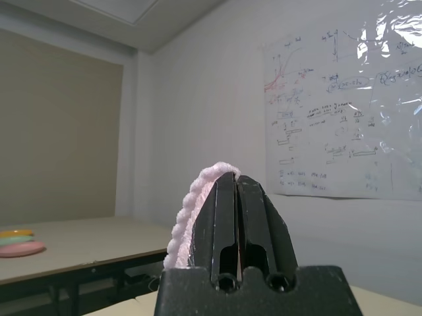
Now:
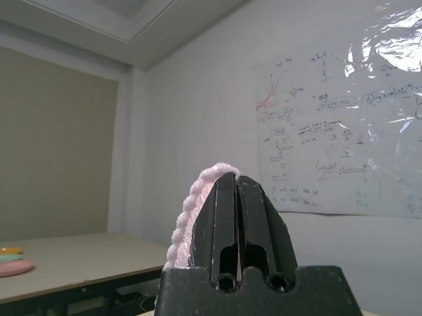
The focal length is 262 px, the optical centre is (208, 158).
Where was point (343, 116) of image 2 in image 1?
[355, 97]
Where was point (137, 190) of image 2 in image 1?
[144, 175]
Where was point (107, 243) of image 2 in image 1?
[115, 227]
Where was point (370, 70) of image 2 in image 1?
[385, 48]
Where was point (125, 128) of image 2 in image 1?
[131, 113]
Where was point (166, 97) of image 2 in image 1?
[172, 80]
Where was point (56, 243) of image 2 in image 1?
[65, 226]
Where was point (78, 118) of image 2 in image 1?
[84, 102]
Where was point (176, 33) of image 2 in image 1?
[181, 13]
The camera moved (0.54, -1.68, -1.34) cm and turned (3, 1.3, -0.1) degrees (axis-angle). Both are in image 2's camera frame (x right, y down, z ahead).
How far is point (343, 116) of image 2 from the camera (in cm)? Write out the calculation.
In image 1: (355, 97)
Lens distortion: small
Without the rotation = (355, 97) rotated by (-3, -1.3, 0.1) degrees = (346, 112)
Disparity in y = 112 − 116 = -4 px, too small to triangulate
Depth ≈ 128.6 cm
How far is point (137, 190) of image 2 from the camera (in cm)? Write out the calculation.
In image 1: (144, 175)
Lens distortion: small
Without the rotation = (144, 175) rotated by (-3, -1.3, 0.1) degrees = (137, 189)
Disparity in y = 189 − 190 = -1 px, too small to triangulate
Depth ≈ 258.4 cm
